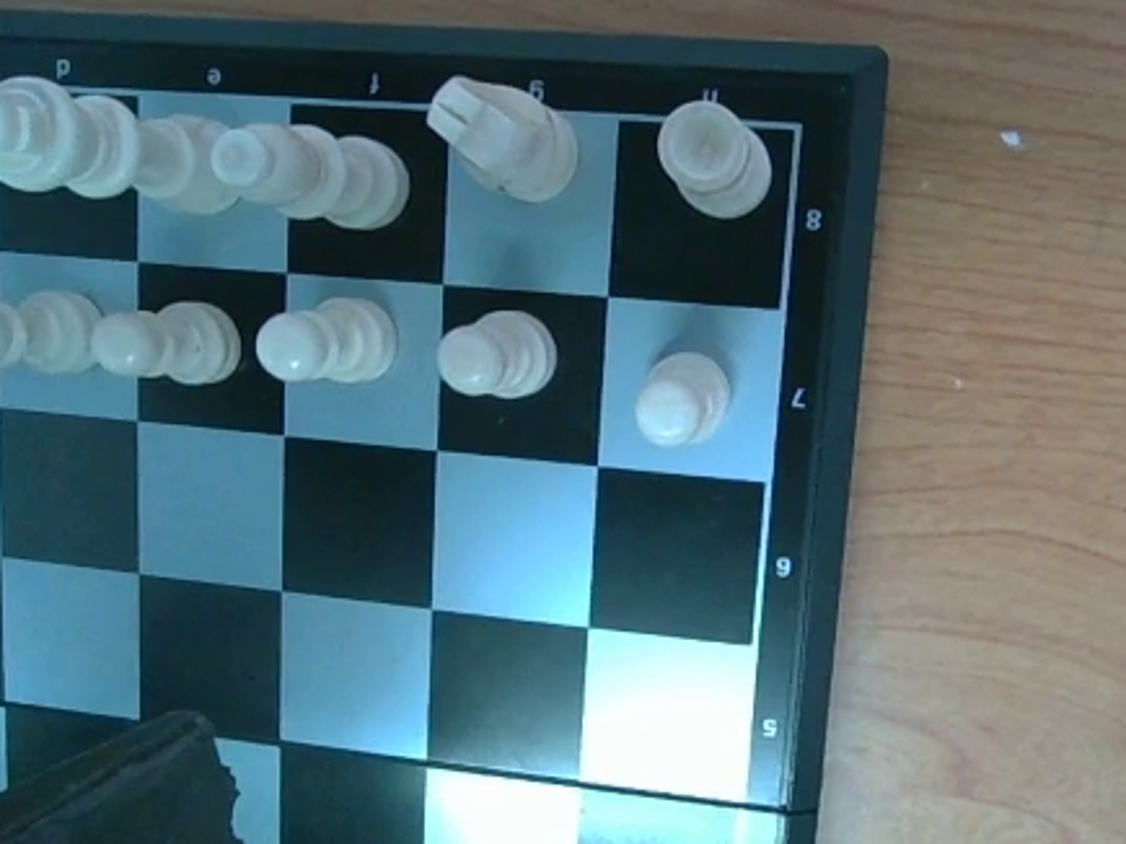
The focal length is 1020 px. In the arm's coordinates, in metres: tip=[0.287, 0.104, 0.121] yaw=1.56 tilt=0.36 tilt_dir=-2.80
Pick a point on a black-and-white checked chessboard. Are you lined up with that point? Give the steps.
Black-and-white checked chessboard: at (500, 648)
Where the gripper would land: (791, 558)
Gap right in the image ≈ -0.057 m
Gap up in the image ≈ -0.021 m
Image right, in the arm's axes = (cos(yaw), sin(yaw)) = (cos(1.56), sin(1.56)) = (0.011, 1.000)
Image up, in the arm's axes = (-sin(yaw), cos(yaw)) = (-1.000, 0.011)
Move = gap right × image right + gap up × image up = -0.057 × (0.011, 1.000) + (-0.021) × (-1.000, 0.011) = (0.020, -0.057) m
New position = tip + move = (0.287, 0.104) + (0.020, -0.057) = (0.307, 0.047) m
Distance to move = √(0.020² + (-0.057)²) = 0.060 m
Lined up (within 0.02 m)? 0.060 ≥ 0.02, so no
